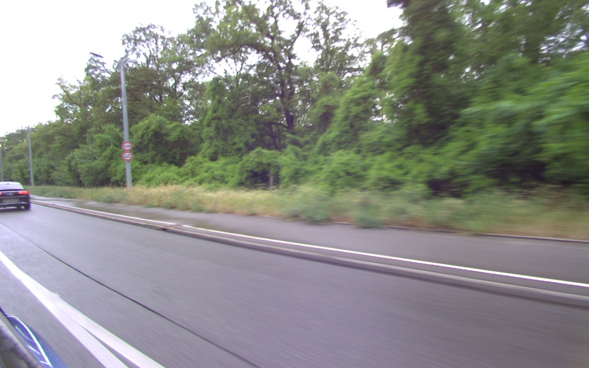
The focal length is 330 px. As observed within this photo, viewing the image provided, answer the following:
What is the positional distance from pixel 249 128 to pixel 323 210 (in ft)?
61.6

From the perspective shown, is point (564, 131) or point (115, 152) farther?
point (115, 152)

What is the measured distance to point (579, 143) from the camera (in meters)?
6.32

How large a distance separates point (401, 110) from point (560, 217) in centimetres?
763

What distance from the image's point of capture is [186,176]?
2446 cm

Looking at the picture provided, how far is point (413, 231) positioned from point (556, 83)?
461 centimetres

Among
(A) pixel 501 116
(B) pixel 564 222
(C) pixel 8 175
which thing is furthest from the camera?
(C) pixel 8 175

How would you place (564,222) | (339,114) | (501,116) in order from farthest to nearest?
(339,114) → (501,116) → (564,222)

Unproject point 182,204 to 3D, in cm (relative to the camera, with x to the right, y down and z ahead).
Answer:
(-519, 94, 1515)

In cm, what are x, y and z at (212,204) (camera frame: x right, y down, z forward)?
(-355, 86, 1410)

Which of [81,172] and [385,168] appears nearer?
[385,168]

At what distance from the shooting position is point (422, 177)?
34.0ft

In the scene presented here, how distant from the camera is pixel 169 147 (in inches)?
1158

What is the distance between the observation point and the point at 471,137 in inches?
415

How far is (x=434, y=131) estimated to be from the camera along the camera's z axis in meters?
13.2

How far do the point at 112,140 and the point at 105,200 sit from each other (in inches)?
488

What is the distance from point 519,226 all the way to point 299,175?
10.9m

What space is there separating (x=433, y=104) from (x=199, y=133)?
914 inches

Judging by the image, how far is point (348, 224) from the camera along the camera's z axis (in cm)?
887

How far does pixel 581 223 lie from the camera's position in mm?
6255

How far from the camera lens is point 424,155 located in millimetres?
11157

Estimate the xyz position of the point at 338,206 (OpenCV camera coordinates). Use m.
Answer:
(1.32, 0.65, 9.80)

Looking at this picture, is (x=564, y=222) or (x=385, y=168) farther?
(x=385, y=168)
